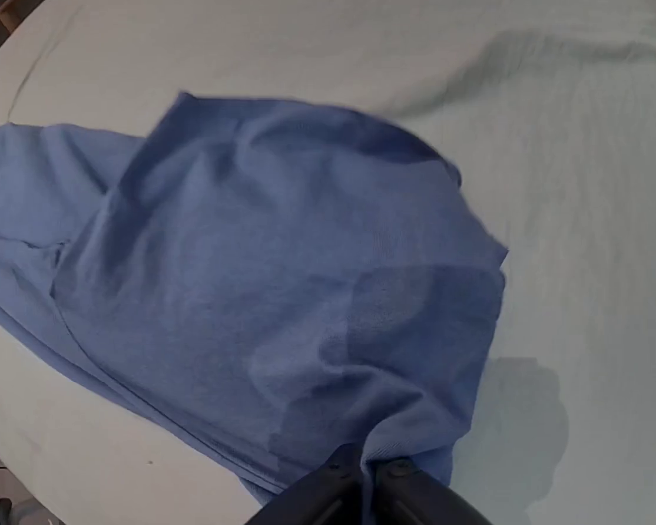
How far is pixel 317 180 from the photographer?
0.162 m

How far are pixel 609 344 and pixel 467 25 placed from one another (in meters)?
0.270

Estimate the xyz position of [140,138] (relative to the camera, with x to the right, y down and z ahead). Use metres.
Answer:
(-0.136, -0.092, 0.212)

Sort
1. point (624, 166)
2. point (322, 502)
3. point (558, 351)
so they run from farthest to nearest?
1. point (624, 166)
2. point (558, 351)
3. point (322, 502)

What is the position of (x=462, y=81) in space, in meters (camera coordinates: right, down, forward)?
(0.089, -0.130, 0.201)

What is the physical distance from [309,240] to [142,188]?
0.119 meters

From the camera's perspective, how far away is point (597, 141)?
0.175 metres

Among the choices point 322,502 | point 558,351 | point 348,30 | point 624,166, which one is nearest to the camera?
point 322,502

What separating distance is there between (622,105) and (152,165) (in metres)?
0.355

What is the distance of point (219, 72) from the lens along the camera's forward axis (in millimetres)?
234

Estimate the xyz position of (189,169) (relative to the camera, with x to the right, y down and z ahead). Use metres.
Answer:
(-0.083, -0.056, 0.186)

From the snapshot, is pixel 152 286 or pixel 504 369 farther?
pixel 152 286

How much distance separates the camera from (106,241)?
0.568 ft

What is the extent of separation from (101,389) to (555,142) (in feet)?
1.060

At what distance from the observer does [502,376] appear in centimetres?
13.8

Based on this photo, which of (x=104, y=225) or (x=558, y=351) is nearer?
(x=558, y=351)

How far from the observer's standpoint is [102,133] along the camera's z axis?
22.5 centimetres

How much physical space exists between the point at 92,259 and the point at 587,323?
282mm

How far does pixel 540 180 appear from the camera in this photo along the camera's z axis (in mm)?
169

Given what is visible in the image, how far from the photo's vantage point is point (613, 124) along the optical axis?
0.587ft

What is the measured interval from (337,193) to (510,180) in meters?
0.102

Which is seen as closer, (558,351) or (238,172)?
(558,351)

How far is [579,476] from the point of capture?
11.2 centimetres
